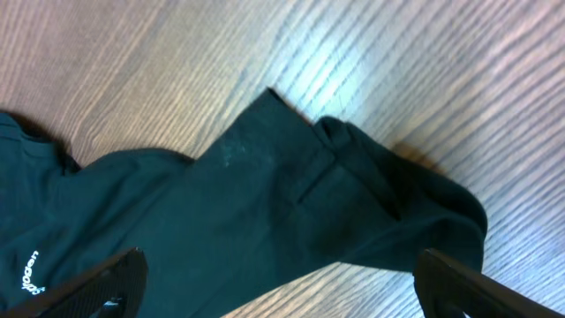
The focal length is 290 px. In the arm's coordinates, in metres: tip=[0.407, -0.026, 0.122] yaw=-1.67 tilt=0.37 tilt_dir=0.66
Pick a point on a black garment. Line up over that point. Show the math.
Black garment: at (297, 199)
Going straight down, the gripper lands at: (324, 177)
Gap right in the image ~ -0.020 m
Gap up in the image ~ -0.019 m
Image right, in the arm's axes = (cos(yaw), sin(yaw)) = (cos(-1.67), sin(-1.67)) = (-0.099, -0.995)
Image up, in the arm's axes = (-sin(yaw), cos(yaw)) = (0.995, -0.099)
Move = gap right * image right + gap up * image up = -0.020 * (-0.099, -0.995) + (-0.019) * (0.995, -0.099) = (-0.017, 0.022) m
Goal = tip + move = (0.407, -0.026) + (-0.017, 0.022) = (0.390, -0.004) m
Length of the move = sqrt((-0.017)**2 + 0.022**2) = 0.028 m
Lined up already (within 0.02 m)? 0.028 >= 0.02, so no
